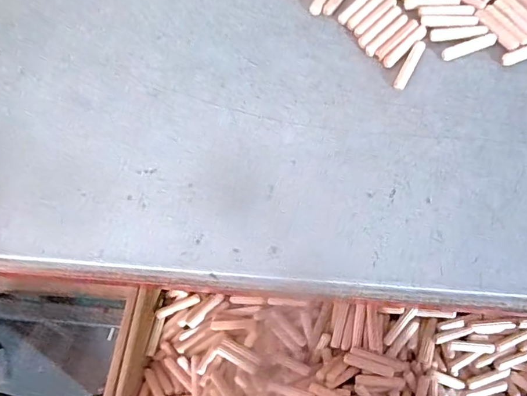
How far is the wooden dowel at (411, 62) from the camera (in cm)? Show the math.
Edge pixels: (422, 41), (396, 89)
True span ≈ 2.8 cm
Apparent span = √((422 - 396)² + (89 - 41)²) = 55 px
Focal length ≈ 460 px
Depth = focal length × true span / apparent span = 460 × 2.8 / 55 = 23.4 cm
